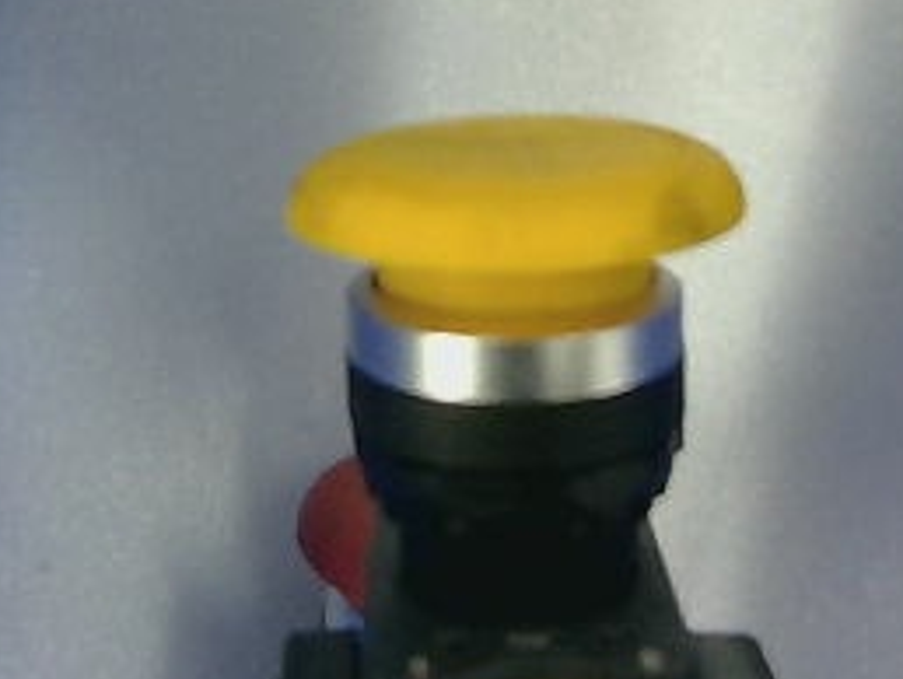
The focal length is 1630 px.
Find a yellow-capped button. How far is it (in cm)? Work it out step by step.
Location: (537, 225)
Edges: (292, 224), (733, 224)
Size in pixels = 733 − 292 = 441 px
Real size ≈ 3.9 cm
Depth = focal length × real size ÷ size in pixels = 1630 × 3.9 ÷ 441 = 14.4 cm
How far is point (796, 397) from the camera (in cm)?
21.6
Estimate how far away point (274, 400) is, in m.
0.22
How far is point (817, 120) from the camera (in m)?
0.21
